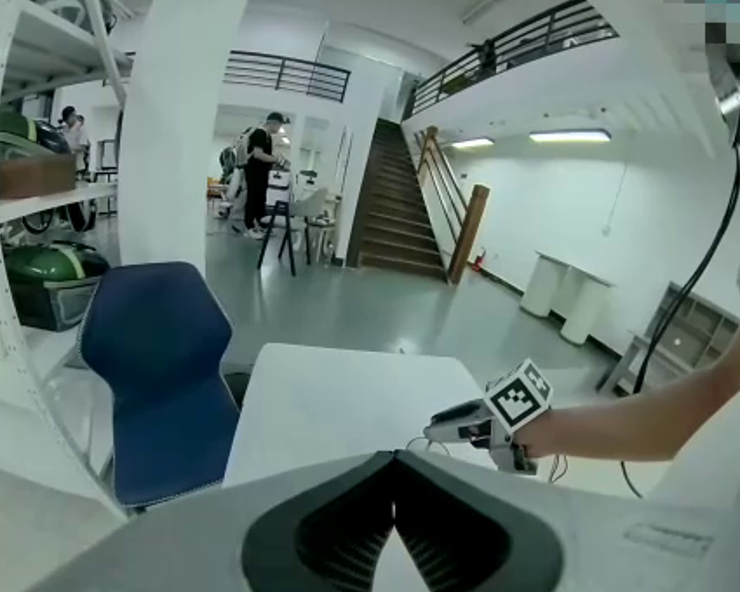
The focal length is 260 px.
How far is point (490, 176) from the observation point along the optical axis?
4274 millimetres

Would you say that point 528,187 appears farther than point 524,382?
Yes

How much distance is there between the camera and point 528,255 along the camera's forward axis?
3401mm

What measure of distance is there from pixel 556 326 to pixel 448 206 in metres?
2.39

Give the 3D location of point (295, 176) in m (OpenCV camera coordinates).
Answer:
(-1.568, -2.482, 5.281)

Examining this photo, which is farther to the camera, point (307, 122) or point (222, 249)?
point (307, 122)

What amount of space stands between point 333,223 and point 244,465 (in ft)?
9.03

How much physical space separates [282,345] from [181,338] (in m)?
0.32

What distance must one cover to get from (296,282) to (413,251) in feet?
5.86

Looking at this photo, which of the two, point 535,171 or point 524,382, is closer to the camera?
point 524,382

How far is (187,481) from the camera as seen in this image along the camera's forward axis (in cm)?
50.0

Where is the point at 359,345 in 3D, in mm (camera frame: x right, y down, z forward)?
(-68, 305, 1607)

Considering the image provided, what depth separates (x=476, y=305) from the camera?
2705 mm

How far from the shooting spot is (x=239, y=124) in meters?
5.11

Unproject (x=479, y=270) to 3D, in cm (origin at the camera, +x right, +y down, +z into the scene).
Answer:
(188.8, -46.6, 433.7)

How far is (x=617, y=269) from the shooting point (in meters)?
2.16

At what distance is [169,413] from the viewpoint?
65.9cm

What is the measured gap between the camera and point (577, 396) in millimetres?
1834

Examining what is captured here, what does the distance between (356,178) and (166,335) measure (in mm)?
2470

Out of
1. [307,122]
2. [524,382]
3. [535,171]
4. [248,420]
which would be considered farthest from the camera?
[307,122]

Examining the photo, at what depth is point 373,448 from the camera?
473 millimetres

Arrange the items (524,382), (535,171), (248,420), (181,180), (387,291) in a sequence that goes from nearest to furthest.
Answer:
(524,382), (248,420), (181,180), (387,291), (535,171)

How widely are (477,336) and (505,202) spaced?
2942mm
